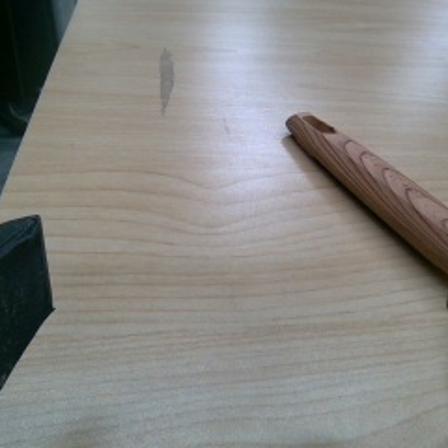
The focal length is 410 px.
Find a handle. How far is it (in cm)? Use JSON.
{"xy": [415, 213], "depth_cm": 15.9}
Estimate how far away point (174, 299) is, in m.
0.14
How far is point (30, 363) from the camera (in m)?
0.12
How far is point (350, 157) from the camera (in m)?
0.19
